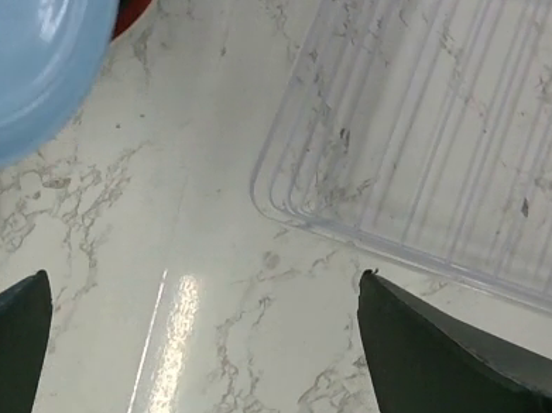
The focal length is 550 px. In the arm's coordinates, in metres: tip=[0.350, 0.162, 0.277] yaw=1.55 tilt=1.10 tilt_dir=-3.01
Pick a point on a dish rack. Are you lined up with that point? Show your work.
Dish rack: pixel (469, 130)
Spot straight below the gripper: (309, 314)
Offset right in the image ≈ 0.117 m
Offset up in the image ≈ 0.124 m
Image right, in the arm's axes = (cos(yaw), sin(yaw)) = (cos(1.55), sin(1.55)) = (0.021, 1.000)
Image up, in the arm's axes = (-sin(yaw), cos(yaw)) = (-1.000, 0.021)
Move = offset right · image right + offset up · image up = 0.117 · (0.021, 1.000) + 0.124 · (-1.000, 0.021) = (-0.122, 0.120) m
Target = tip + move = (0.350, 0.162) + (-0.122, 0.120) = (0.228, 0.282) m
Distance to move = √((-0.122)² + 0.120²) = 0.171 m
Lined up (within 0.02 m)? 0.171 ≥ 0.02, so no
